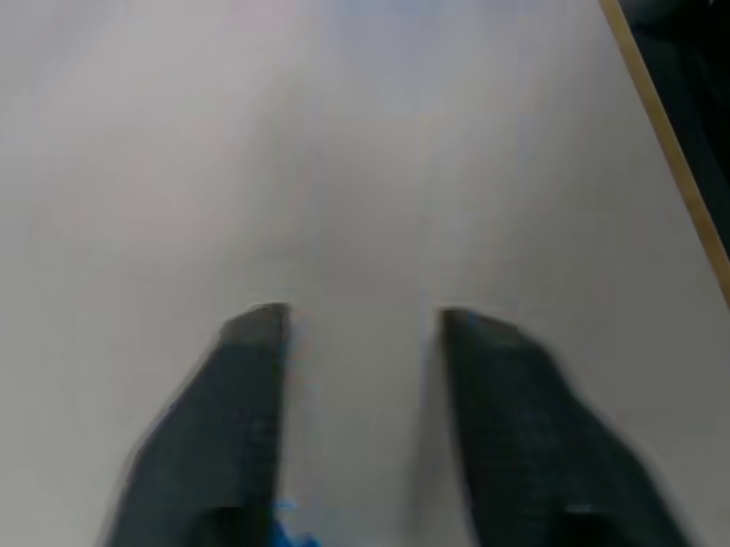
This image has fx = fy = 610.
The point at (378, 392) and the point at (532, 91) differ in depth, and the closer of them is the point at (378, 392).
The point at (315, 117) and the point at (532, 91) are four centimetres apart.
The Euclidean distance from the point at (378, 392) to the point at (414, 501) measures two centimetres.
